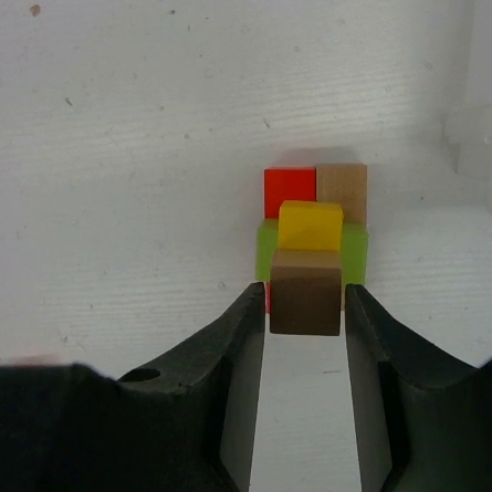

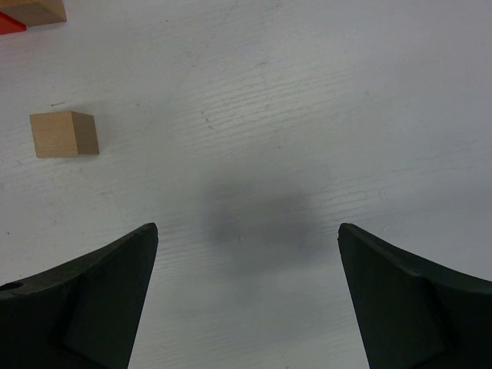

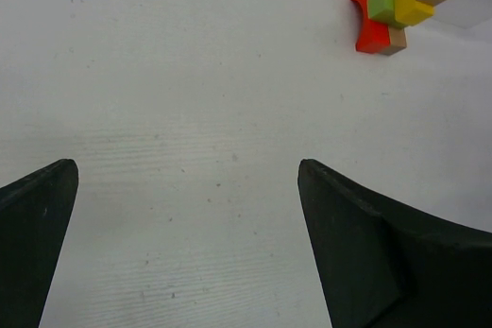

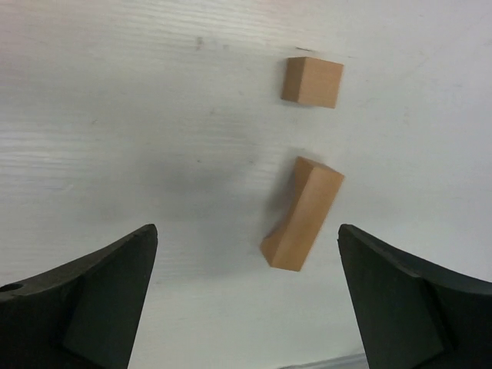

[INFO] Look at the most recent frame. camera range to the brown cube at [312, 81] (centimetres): 16.3
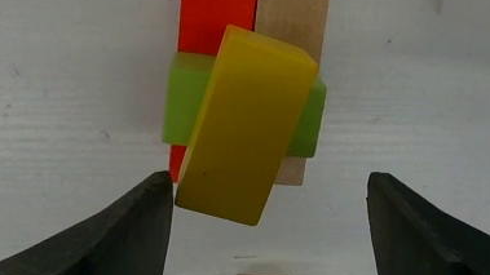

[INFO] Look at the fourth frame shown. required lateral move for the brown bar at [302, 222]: right
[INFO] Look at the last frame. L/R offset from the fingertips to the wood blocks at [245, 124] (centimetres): left by 0.8
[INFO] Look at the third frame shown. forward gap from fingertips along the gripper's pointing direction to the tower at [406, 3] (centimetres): 25.8
